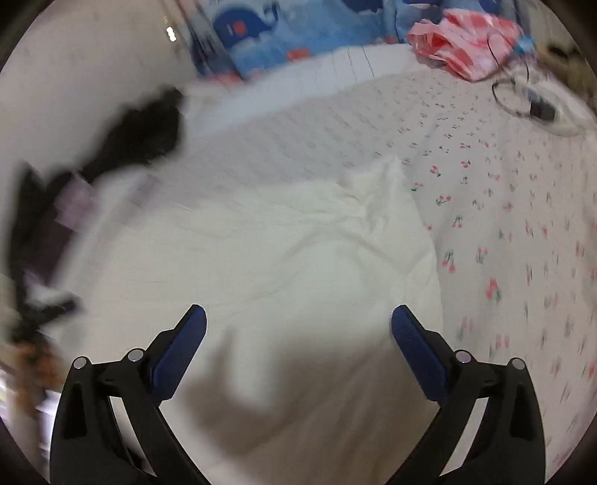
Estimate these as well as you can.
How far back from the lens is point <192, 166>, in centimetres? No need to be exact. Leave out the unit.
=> 59
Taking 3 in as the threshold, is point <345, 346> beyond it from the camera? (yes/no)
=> Yes.
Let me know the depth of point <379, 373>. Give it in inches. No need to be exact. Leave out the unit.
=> 6
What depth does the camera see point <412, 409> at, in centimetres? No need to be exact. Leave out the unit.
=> 12
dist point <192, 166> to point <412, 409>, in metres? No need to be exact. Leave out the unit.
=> 0.70
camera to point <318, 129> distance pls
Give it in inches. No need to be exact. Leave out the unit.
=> 16
